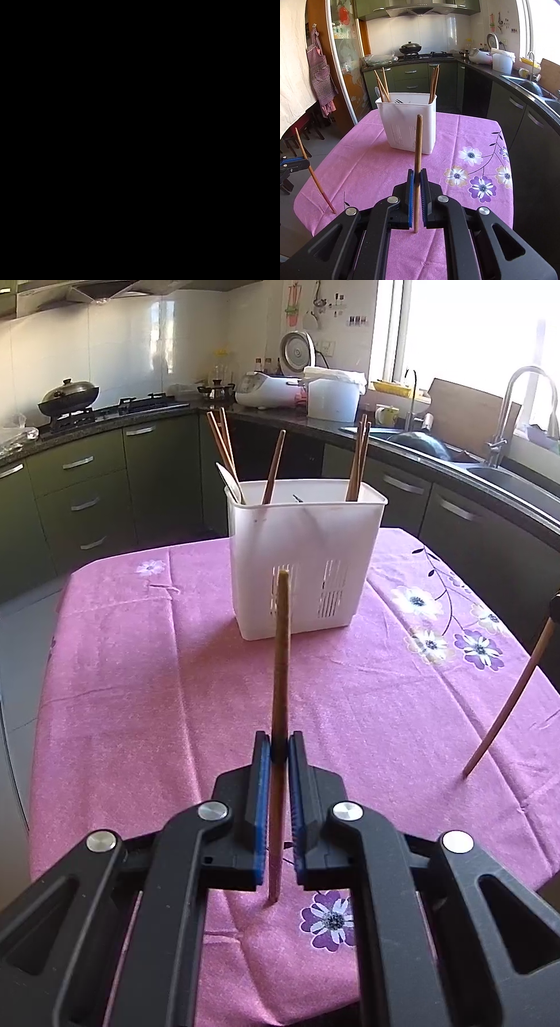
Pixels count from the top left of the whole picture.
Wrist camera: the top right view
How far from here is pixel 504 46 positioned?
1.055m

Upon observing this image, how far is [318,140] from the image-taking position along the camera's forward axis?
166.4 cm

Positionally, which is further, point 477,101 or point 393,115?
point 477,101

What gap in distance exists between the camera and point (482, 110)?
110.8 cm

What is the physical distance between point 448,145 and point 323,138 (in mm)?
2055

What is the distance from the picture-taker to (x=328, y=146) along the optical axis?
1.544 m

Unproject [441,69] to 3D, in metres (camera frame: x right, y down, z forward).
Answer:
(0.290, -0.933, 1.567)

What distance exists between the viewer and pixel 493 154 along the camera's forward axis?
1.142 feet

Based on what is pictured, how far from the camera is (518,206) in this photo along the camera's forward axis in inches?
23.18

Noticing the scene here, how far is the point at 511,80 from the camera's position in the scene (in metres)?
0.755

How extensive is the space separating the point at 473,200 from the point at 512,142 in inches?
26.37

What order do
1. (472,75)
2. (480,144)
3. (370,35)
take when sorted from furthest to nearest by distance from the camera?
(370,35) > (472,75) > (480,144)

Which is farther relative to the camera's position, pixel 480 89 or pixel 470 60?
pixel 470 60

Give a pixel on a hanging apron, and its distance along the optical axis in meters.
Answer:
(321, 71), 0.888 meters

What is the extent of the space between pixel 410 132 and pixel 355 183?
0.200 m

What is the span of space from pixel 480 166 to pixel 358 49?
1.964 m

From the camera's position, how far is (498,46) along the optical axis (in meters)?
0.985

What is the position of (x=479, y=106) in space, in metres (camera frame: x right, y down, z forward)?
(0.575, -0.326, 1.154)
